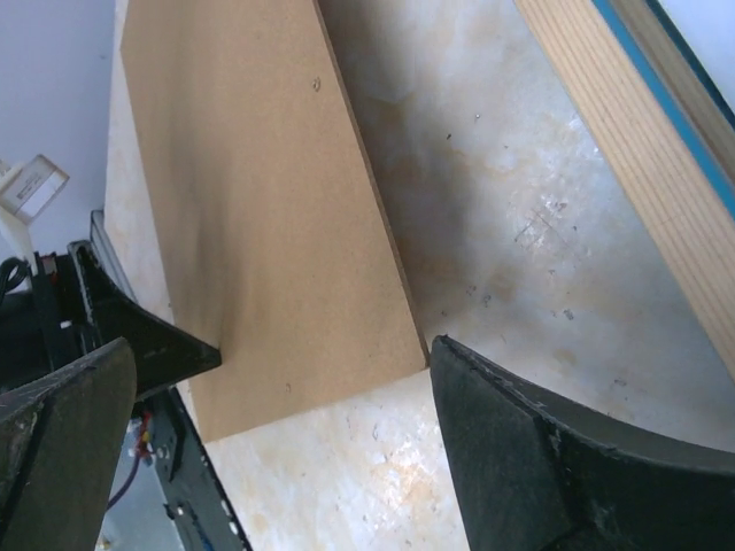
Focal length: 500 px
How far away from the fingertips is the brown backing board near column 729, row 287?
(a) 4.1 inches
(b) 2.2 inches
a
